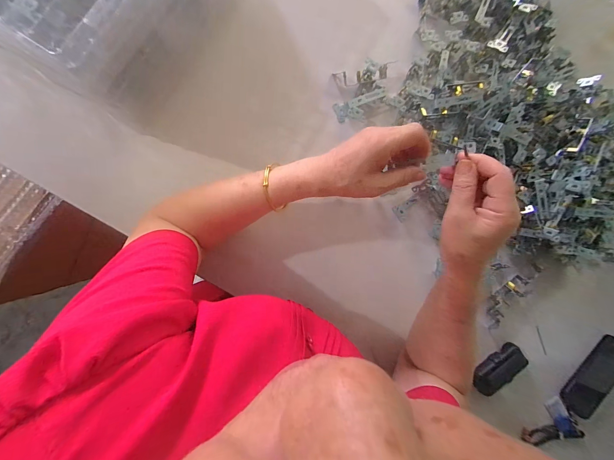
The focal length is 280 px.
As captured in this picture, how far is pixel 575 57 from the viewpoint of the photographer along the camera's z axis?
0.60m

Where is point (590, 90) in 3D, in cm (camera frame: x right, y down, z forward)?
(55.6, -27.3, 54.0)

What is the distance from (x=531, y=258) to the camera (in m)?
0.53

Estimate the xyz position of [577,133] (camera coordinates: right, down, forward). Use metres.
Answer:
(0.485, -0.174, 0.495)

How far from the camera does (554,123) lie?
0.50 m

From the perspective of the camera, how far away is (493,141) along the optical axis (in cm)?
50.1

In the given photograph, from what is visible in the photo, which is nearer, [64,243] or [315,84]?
[315,84]

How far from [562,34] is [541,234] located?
18.16 inches

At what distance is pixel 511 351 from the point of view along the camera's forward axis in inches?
20.20

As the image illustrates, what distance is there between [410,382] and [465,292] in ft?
0.59

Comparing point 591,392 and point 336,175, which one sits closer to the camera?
point 336,175

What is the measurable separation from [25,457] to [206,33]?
48.3 cm

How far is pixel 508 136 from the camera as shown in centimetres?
50.9

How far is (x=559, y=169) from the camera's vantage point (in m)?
0.50

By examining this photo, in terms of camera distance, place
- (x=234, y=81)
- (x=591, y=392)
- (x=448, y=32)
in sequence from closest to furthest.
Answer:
(x=234, y=81)
(x=448, y=32)
(x=591, y=392)

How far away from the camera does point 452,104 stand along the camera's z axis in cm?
46.8

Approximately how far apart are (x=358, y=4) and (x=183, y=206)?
458mm

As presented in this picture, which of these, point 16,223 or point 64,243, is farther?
point 64,243

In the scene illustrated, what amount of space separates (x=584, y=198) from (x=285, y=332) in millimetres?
608

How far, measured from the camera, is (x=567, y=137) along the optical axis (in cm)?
51.1

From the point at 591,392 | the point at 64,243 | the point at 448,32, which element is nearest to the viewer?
the point at 448,32

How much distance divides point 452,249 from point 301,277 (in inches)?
9.41

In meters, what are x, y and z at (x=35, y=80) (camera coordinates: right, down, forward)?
(-0.399, -0.219, 0.404)
